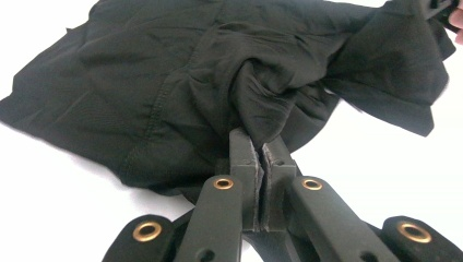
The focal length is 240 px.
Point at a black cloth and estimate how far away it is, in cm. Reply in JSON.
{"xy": [174, 71], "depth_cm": 18.0}
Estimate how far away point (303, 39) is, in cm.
18.2
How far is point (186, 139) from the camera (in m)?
0.16
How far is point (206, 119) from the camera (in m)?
0.14
